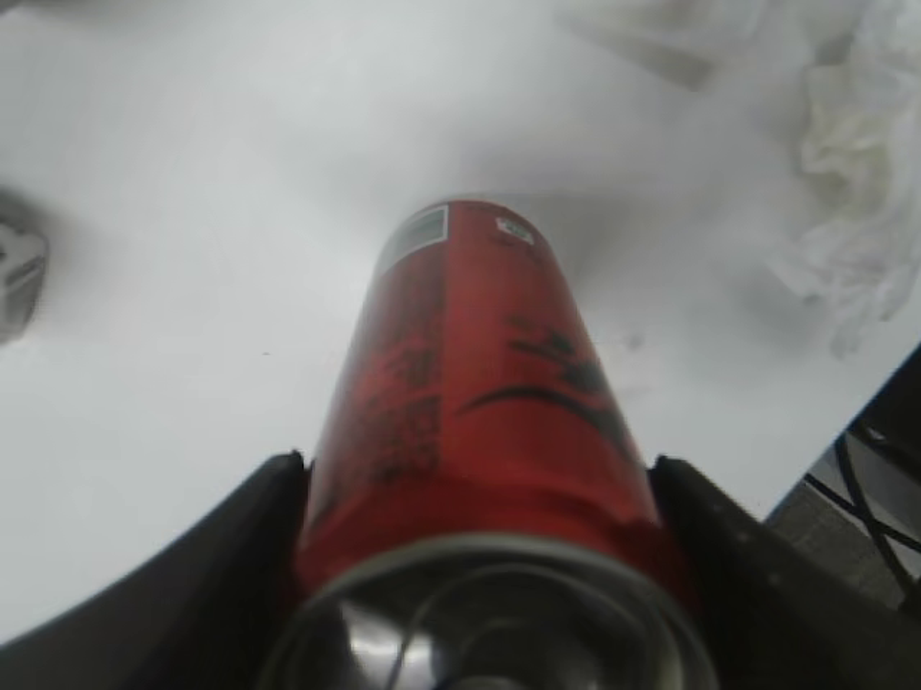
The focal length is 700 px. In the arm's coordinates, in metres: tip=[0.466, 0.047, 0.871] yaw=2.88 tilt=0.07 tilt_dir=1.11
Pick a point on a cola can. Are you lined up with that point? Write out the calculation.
Cola can: pixel (487, 546)
Where the gripper would land: (479, 296)
Error right in the picture ≈ 0.001 m
Error up in the picture ≈ 0.027 m (as if seen from straight overhead; perspective puts the point's pixel below the landing spot)
Picture right, in the arm's axes = (cos(yaw), sin(yaw)) = (cos(2.88), sin(2.88)) = (-0.966, 0.259)
Picture up, in the arm's axes = (-sin(yaw), cos(yaw)) = (-0.259, -0.966)
Move = error right * picture right + error up * picture up = 0.001 * (-0.966, 0.259) + 0.027 * (-0.259, -0.966) = (-0.008, -0.026) m
New position = tip + move = (0.466, 0.047) + (-0.008, -0.026) = (0.458, 0.021) m
Length of the move = sqrt((-0.008)^2 + (-0.026)^2) = 0.027 m
Lined up (within 0.02 m)? 0.027 >= 0.02, so no
